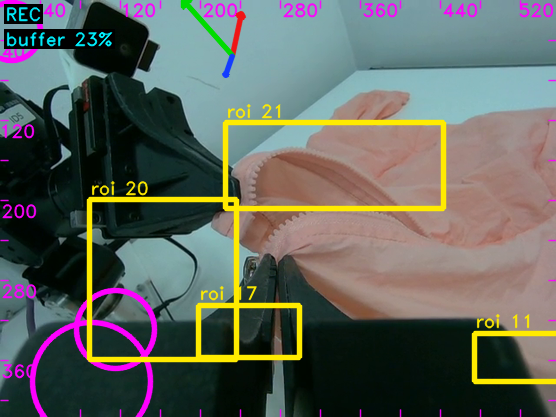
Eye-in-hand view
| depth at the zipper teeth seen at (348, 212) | 17 cm |
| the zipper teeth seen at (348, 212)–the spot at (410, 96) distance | 56 cm |
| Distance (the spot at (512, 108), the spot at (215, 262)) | 49 cm |
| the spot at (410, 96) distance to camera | 64 cm |
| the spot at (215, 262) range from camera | 52 cm |
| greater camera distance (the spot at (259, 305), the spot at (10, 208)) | the spot at (10, 208) |
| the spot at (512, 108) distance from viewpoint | 49 cm |
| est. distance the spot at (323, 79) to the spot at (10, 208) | 81 cm |
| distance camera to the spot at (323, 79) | 91 cm |
